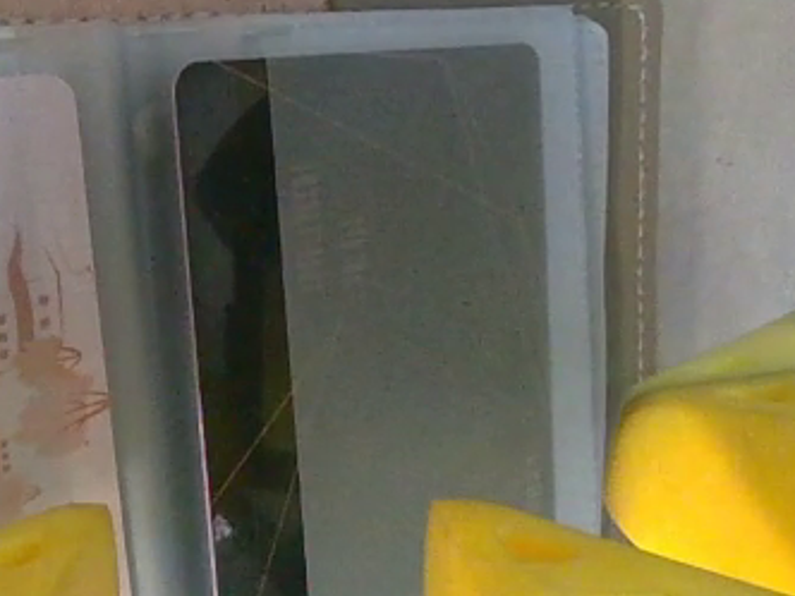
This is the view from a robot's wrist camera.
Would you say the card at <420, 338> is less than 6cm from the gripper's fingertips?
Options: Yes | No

Yes

